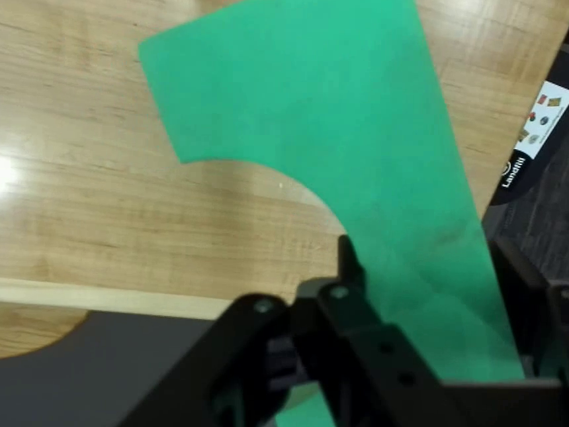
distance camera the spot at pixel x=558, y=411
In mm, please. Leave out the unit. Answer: 83
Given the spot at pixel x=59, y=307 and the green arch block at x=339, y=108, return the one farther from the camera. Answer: spot at pixel x=59, y=307
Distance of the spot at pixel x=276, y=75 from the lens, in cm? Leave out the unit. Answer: 13.7
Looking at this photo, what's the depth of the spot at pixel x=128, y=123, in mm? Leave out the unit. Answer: 273
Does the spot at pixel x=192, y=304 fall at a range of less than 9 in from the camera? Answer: nope
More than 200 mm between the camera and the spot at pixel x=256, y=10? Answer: nope
